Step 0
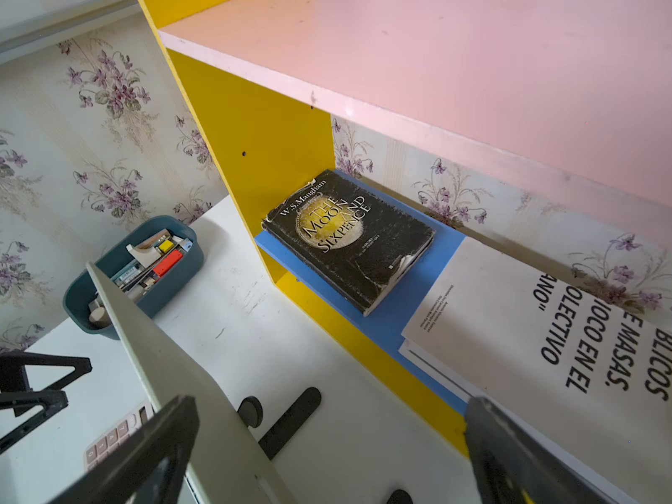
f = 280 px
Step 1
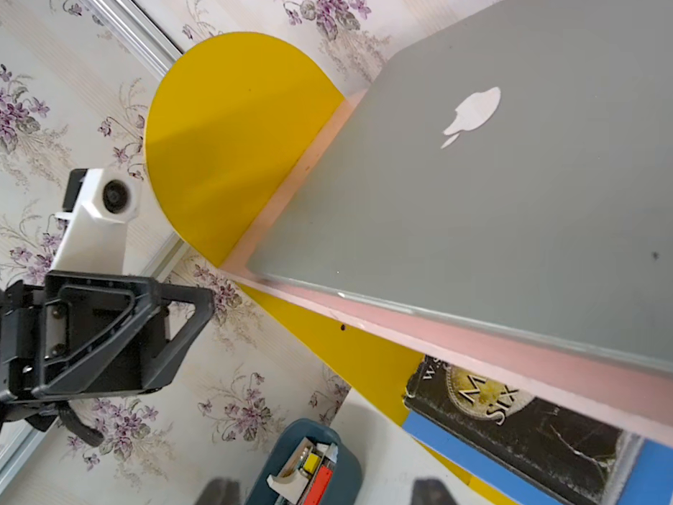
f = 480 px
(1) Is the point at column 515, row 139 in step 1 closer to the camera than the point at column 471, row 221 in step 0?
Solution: yes
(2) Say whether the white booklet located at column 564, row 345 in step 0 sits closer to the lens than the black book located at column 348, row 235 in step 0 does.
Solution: yes
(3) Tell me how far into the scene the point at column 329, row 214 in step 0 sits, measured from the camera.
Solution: 0.437 m
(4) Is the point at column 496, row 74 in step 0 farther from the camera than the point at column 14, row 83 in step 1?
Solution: no
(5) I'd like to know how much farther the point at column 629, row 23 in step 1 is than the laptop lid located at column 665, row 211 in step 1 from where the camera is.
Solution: 0.062 m
